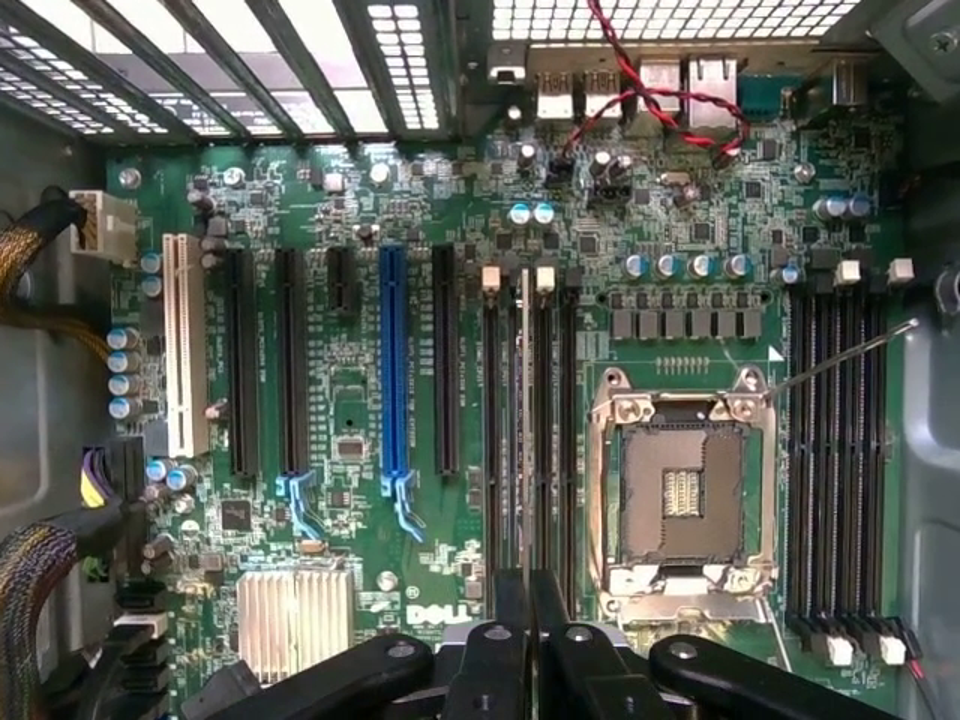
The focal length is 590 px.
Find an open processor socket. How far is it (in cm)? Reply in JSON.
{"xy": [683, 495], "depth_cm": 24.1}
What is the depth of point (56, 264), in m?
0.220
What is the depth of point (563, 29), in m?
0.190
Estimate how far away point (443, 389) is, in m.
0.232
